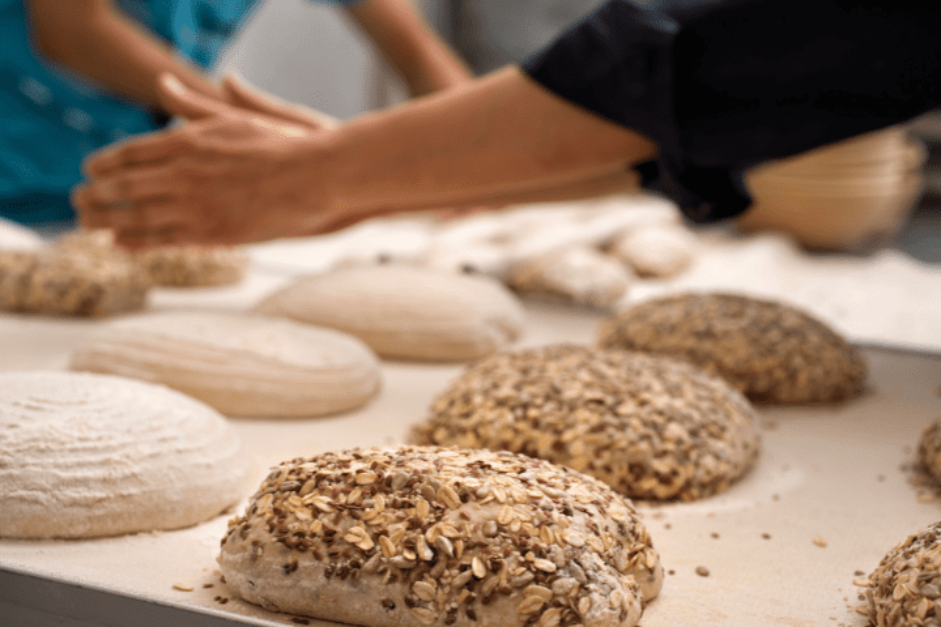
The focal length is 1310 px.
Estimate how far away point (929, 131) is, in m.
1.931
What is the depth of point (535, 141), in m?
0.925
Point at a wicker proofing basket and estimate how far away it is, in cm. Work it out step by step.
Location: (839, 191)
Endpoints: (739, 218), (922, 171)
Size in pixels = sqrt((922 - 739)**2 + (218 - 171)**2) = 189 px
Actual size ~ 21.4 cm
Depth = focal length * actual size / size in pixels = 1310 * 21.4 / 189 = 148.3 cm
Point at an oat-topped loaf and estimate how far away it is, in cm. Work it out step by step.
Location: (603, 418)
Endpoints: (438, 397), (757, 439)
Size in pixels = sqrt((757 - 438)**2 + (439 - 397)**2) = 322 px
Actual size ~ 19.6 cm
Depth = focal length * actual size / size in pixels = 1310 * 19.6 / 322 = 79.7 cm
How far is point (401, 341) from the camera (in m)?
0.986
